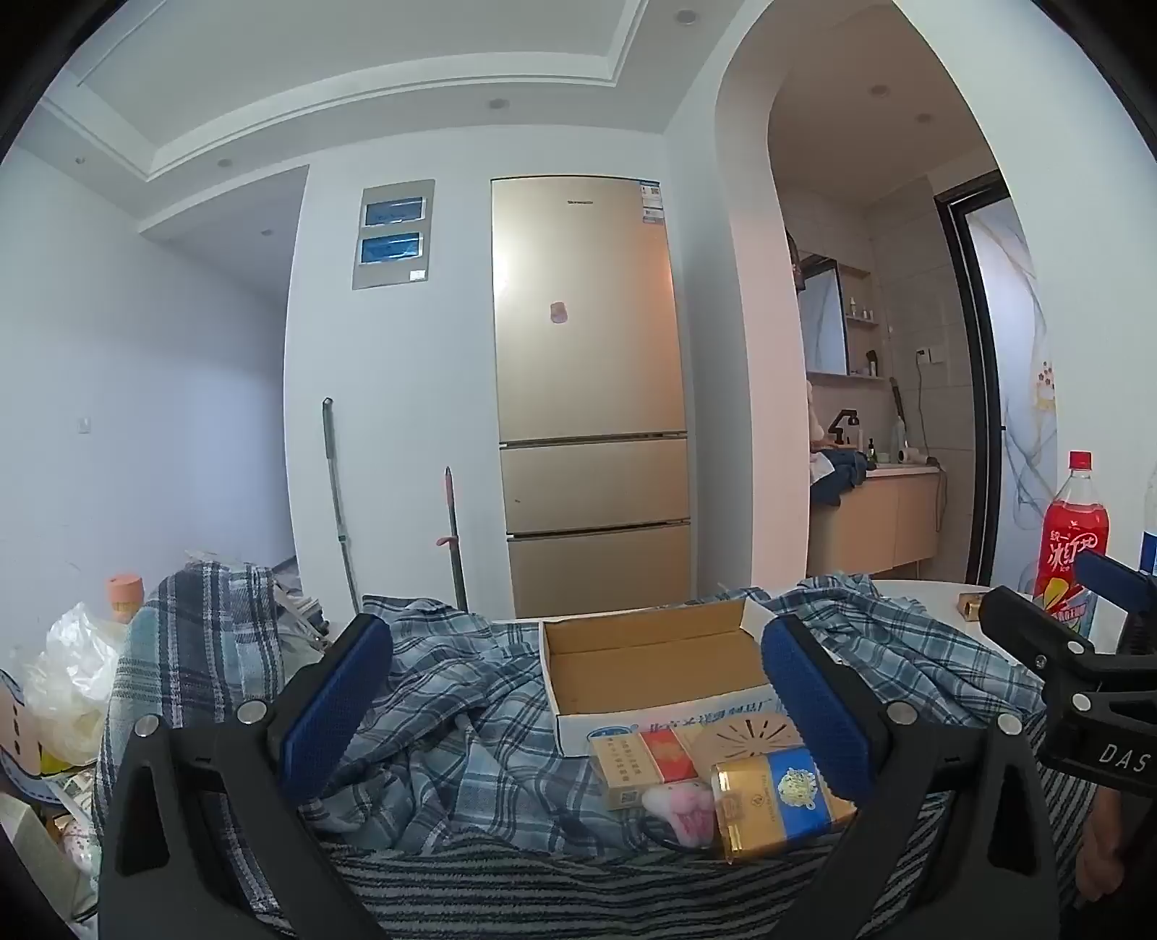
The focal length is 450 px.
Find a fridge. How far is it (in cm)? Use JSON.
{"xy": [592, 426], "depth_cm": 119.4}
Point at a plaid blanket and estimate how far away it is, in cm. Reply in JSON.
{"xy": [452, 814], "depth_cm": 21.8}
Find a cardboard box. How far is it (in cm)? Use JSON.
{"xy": [672, 667], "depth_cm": 41.0}
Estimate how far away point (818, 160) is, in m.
1.485
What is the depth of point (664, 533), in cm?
124.8
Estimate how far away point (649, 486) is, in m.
1.231
